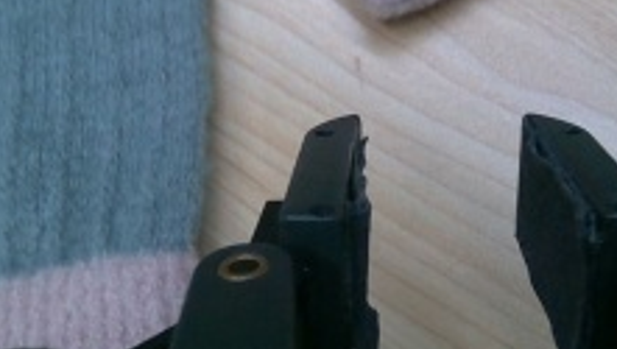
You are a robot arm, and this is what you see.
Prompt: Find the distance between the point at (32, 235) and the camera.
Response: 15.0 cm.

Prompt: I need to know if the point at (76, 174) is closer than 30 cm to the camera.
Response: Yes.

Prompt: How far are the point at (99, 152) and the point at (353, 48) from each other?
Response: 6.9 cm.

